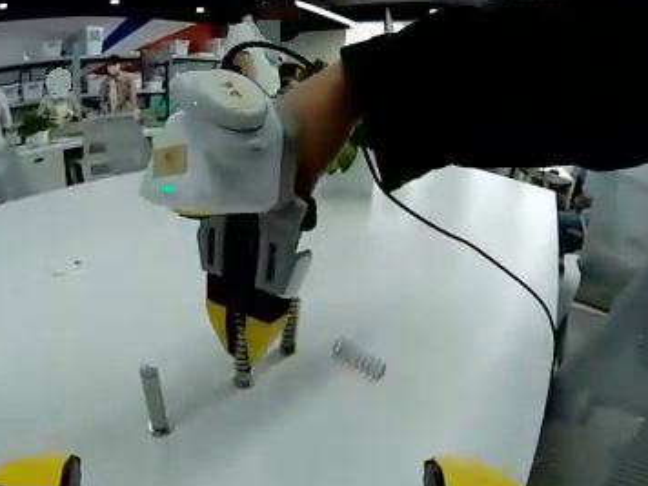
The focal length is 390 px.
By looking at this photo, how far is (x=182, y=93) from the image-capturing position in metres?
0.166

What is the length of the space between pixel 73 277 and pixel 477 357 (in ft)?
1.666

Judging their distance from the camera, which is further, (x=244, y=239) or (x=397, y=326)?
(x=397, y=326)

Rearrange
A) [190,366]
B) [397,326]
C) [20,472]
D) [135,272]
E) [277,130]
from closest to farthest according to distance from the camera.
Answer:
[20,472], [277,130], [190,366], [397,326], [135,272]

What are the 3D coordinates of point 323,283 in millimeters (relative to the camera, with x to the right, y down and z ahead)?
(-1, 51, 491)

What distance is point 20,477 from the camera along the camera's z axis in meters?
0.063

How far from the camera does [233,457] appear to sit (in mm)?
225

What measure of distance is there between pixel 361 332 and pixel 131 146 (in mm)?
2442

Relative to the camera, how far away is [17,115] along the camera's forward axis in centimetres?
364.3

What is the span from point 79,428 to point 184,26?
630.1 cm

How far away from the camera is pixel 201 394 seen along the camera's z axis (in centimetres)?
27.9

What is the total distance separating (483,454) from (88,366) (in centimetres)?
34.3

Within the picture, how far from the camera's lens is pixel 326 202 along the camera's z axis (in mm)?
882

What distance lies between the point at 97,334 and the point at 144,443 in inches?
6.31

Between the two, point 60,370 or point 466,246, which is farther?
point 466,246

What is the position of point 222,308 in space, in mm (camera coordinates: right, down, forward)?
(-74, 48, 275)

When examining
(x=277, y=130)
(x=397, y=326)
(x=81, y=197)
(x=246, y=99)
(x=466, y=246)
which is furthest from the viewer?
(x=81, y=197)

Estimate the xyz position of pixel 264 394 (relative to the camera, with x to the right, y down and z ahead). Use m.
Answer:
(-0.046, 0.121, 0.291)

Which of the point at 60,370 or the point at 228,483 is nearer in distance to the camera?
the point at 228,483

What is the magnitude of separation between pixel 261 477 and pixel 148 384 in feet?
0.316

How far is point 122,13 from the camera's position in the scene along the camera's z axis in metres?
4.295

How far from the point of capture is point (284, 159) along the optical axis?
0.696ft

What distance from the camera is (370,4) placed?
4.853m
